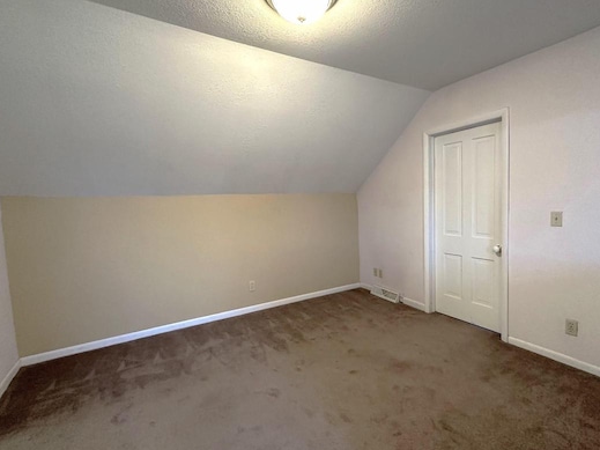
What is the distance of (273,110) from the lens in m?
2.78

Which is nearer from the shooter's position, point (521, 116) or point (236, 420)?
point (236, 420)

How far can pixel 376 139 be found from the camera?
3.49 meters

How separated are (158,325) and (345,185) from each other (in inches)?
108

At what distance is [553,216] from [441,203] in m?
1.07

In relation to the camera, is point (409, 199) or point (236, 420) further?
point (409, 199)

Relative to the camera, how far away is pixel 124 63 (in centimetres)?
212

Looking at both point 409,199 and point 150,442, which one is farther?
point 409,199

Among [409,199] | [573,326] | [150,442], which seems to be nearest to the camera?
[150,442]

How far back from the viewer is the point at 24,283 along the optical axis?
9.04ft

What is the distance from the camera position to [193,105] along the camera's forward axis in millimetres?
2523

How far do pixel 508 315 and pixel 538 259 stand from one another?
564 mm

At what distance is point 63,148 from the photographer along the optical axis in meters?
2.53

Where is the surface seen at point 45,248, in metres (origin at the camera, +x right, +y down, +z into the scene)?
(-2.17, 0.20, 2.81)

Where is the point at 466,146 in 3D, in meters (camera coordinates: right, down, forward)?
(1.64, -0.77, 2.85)

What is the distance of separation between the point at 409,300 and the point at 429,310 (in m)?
0.30

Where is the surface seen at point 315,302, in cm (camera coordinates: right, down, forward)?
(21, 99, 391)

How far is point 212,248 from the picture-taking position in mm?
3470

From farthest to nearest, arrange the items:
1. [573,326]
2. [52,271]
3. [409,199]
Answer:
[409,199], [52,271], [573,326]

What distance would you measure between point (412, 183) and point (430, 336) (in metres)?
1.64

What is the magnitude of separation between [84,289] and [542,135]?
410 cm

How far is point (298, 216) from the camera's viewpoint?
13.1 ft

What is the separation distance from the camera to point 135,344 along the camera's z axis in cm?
304
